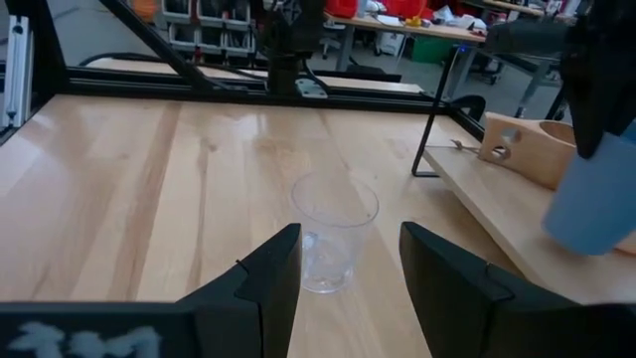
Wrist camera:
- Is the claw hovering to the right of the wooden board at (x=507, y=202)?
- No.
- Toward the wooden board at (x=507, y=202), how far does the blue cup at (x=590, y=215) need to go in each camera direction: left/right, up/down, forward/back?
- Left 16 millimeters / up 5 millimeters / forward 95 millimeters.
